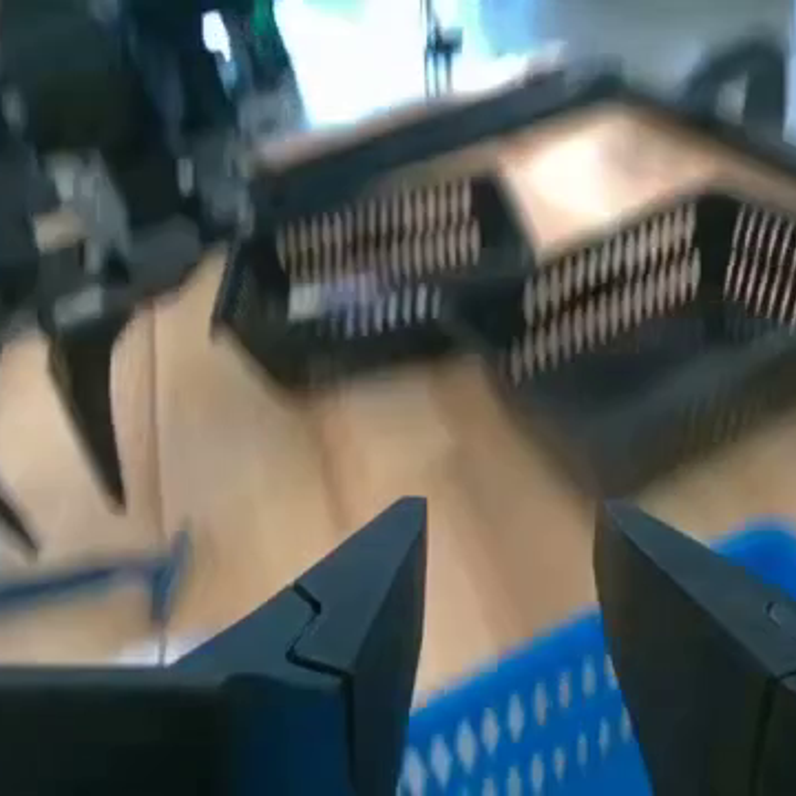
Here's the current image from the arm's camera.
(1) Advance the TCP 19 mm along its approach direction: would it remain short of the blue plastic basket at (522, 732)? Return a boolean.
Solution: True
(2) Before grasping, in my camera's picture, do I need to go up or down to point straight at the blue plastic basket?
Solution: Down.
